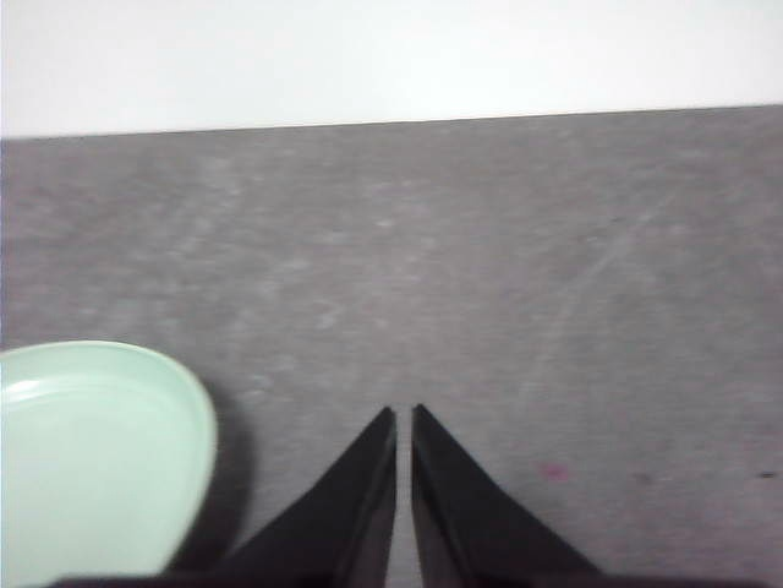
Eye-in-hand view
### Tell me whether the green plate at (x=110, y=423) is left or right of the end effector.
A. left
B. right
A

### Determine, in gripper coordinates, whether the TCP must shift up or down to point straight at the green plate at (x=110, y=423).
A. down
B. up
A

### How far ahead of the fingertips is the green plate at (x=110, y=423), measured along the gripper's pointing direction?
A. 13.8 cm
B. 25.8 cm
A

